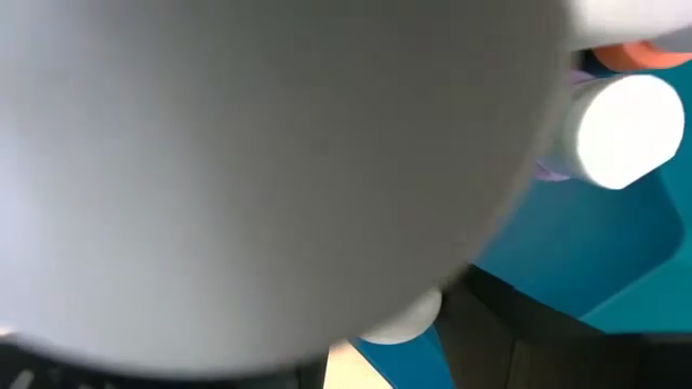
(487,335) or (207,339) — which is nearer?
(207,339)

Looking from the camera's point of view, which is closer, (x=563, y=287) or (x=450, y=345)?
(x=450, y=345)

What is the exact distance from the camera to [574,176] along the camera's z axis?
91 mm

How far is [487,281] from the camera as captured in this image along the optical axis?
0.079 m

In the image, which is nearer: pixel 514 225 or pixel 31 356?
pixel 31 356

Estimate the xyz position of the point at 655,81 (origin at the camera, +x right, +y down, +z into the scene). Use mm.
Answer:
(69, -26, 78)

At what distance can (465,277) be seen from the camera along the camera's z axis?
0.082 meters

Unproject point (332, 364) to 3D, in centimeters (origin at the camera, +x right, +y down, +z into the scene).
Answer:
(-1.0, 10.2, 21.3)

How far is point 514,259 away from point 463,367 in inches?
5.68

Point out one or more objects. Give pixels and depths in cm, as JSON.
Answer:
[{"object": "white bottle cap", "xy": [629, 130], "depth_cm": 8.0}]

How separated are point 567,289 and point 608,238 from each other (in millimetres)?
39

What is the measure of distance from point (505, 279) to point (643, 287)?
0.295ft

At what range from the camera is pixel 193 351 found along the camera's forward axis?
0.117ft

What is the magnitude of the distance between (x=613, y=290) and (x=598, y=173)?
18.3cm

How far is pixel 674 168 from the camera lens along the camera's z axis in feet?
0.625

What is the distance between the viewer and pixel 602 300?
219 mm

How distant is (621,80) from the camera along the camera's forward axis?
77 millimetres

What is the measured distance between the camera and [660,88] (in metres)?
0.078
